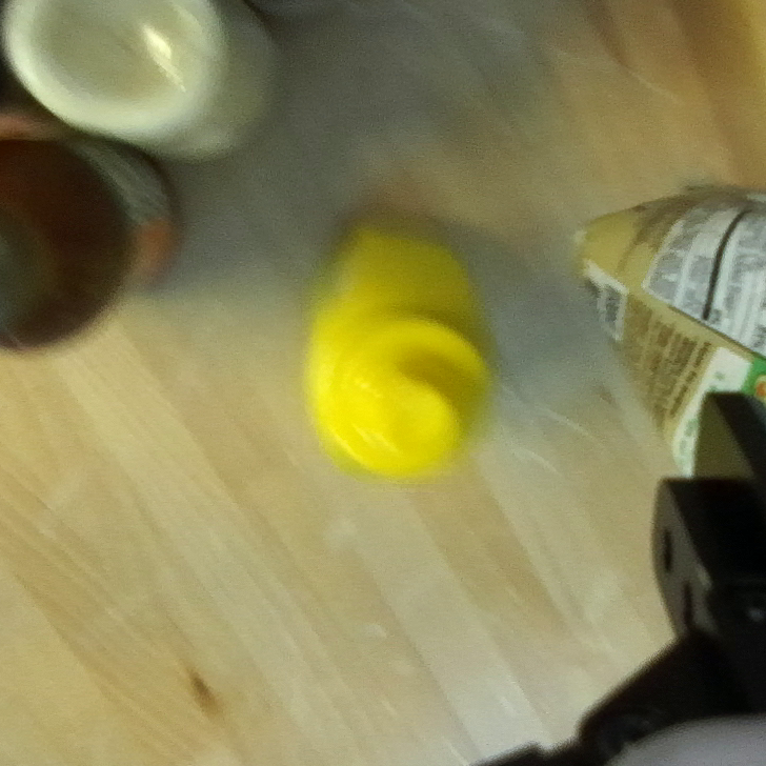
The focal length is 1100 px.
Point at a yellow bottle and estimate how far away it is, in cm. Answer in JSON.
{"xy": [399, 377], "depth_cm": 25.3}
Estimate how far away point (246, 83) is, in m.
0.260
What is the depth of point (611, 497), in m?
0.424
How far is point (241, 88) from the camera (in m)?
0.255
